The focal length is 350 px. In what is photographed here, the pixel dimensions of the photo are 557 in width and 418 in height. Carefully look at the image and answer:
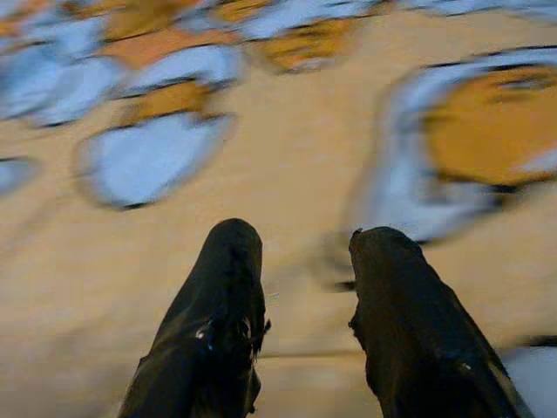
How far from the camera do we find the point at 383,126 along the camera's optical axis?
0.884 ft

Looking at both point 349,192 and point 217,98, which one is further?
point 217,98

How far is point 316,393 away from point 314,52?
321mm

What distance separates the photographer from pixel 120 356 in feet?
0.692

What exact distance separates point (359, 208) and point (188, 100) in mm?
218

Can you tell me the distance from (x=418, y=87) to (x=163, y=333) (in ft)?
0.962

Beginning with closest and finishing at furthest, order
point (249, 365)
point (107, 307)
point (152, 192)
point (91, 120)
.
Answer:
1. point (249, 365)
2. point (107, 307)
3. point (152, 192)
4. point (91, 120)

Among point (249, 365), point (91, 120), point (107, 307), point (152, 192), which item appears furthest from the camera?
point (91, 120)

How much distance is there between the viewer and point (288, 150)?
0.904 feet

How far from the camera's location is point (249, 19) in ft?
1.558

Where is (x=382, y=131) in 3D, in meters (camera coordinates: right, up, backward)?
(0.078, 0.058, -0.266)

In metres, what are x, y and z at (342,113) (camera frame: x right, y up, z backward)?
(0.052, 0.078, -0.290)

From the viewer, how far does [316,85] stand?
1.072ft

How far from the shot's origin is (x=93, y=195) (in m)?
0.291

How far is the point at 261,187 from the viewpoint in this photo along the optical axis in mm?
258

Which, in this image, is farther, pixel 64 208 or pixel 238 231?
pixel 64 208

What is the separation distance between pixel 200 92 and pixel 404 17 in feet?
0.775

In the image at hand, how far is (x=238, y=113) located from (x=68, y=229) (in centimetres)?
16.9

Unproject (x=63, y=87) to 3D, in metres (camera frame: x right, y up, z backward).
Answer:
(-0.264, 0.149, -0.435)

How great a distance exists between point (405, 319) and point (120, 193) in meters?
0.270

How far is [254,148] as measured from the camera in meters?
0.286

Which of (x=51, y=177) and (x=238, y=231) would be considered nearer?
(x=238, y=231)

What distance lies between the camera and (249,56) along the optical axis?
1.298 ft
